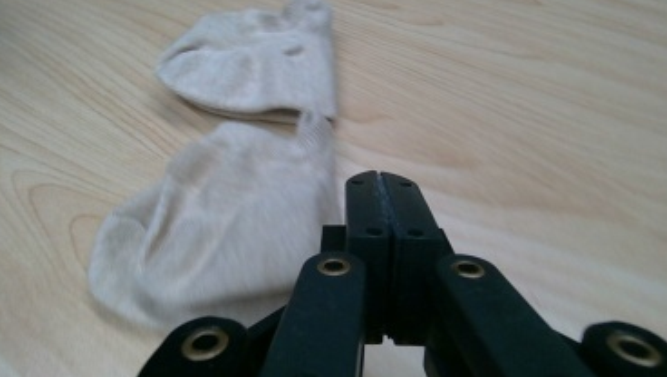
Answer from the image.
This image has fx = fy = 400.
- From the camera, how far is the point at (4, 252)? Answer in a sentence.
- In this image, the depth of the point at (4, 252) is roughly 157mm.
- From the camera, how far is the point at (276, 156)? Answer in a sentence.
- In this image, the depth of the point at (276, 156) is roughly 160mm.
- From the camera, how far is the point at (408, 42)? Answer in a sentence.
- In this image, the depth of the point at (408, 42) is roughly 241mm.
